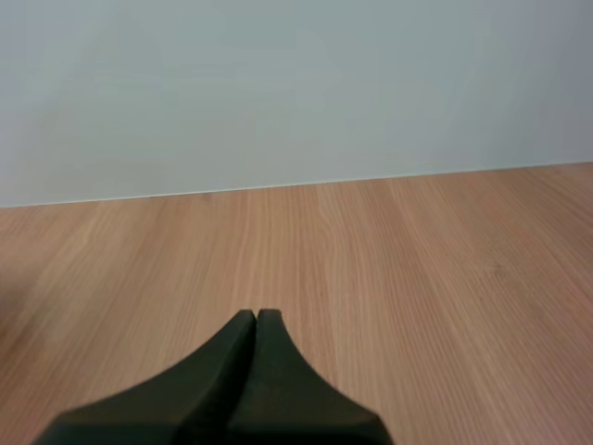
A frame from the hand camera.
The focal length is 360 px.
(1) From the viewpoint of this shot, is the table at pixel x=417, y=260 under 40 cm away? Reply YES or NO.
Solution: YES
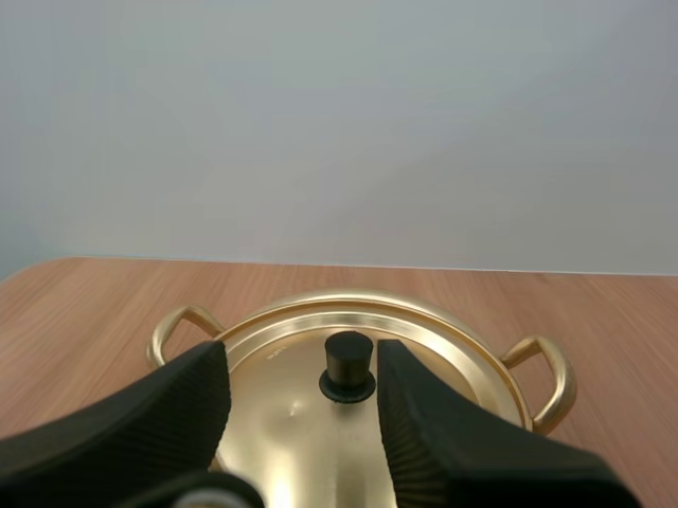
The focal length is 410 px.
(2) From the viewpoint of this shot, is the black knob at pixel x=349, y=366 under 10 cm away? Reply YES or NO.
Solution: NO
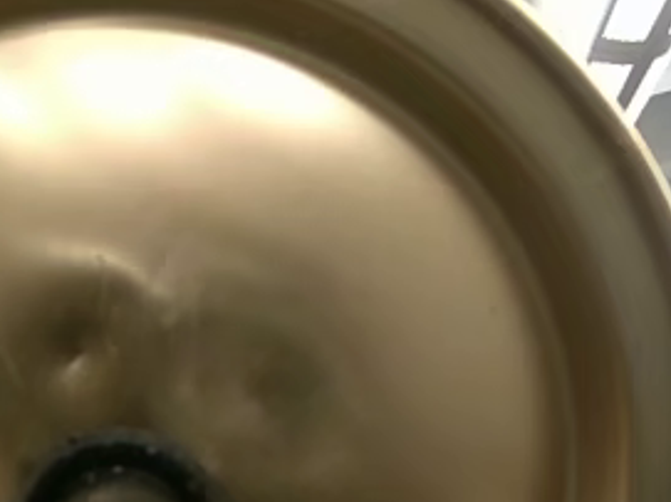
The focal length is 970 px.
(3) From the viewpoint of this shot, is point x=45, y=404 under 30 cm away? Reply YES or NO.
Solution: YES
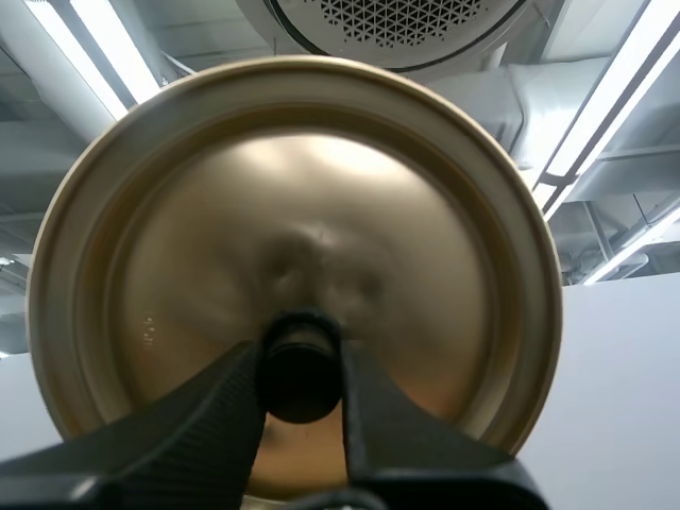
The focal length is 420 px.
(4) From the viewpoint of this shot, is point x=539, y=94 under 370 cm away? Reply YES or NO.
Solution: YES
